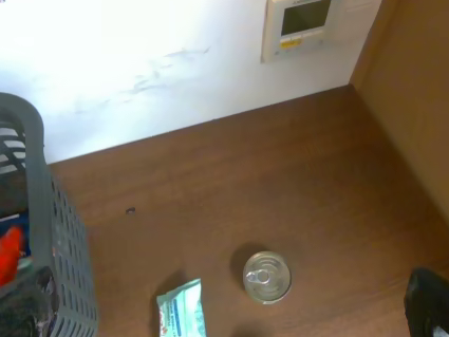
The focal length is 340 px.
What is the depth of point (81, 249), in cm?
49.1
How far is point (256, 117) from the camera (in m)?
0.720
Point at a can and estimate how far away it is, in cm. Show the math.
Position in the image: (265, 268)
Opposite edges: (267, 251), (267, 303)
Size in pixels = 303 - 251 = 52 px
Physical size ≈ 7.5 cm
Depth = focal length × physical size / size in pixels = 340 × 7.5 / 52 = 49.0 cm
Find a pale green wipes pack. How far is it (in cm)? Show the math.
Position in the image: (181, 314)
Opposite edges: (160, 317), (202, 314)
Size in pixels = √((202 - 160)² + (317 - 314)²) = 42 px
Physical size ≈ 6.0 cm
Depth = focal length × physical size / size in pixels = 340 × 6.0 / 42 = 48.6 cm
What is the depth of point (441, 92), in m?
0.547
